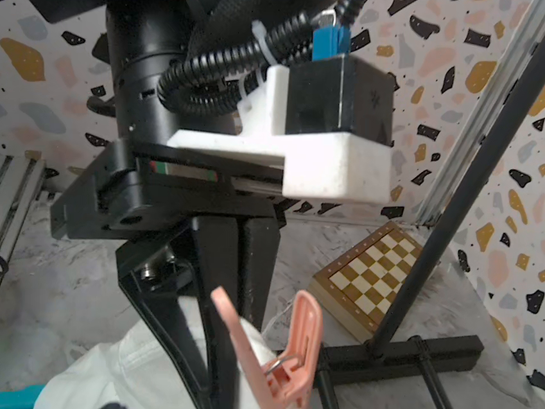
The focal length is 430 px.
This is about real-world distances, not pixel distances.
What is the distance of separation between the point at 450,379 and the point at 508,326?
0.190m

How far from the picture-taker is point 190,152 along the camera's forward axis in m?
0.183

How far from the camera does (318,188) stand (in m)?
0.141

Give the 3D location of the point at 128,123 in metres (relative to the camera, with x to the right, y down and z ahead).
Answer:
(-0.065, -0.036, 0.213)

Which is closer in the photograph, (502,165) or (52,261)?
(52,261)

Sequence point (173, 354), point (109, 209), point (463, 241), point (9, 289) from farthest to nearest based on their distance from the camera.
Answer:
point (463, 241), point (9, 289), point (173, 354), point (109, 209)

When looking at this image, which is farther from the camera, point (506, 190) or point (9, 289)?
point (506, 190)

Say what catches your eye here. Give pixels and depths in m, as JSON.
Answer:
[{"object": "chessboard", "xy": [371, 276], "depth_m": 0.681}, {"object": "peach clothespin", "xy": [291, 362], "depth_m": 0.166}]

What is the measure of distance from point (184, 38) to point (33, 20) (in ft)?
1.637

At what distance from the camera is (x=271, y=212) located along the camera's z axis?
0.690 feet

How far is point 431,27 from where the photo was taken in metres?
0.681

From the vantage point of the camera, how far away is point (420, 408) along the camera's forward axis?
1.853ft

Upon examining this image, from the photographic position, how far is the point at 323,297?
25.35 inches

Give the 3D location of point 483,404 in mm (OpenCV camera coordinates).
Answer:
(305, 267, 592)

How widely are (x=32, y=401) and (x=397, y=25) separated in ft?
2.102

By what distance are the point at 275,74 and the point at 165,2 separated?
0.092 meters

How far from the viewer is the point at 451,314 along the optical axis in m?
0.708

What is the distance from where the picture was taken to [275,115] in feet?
0.507
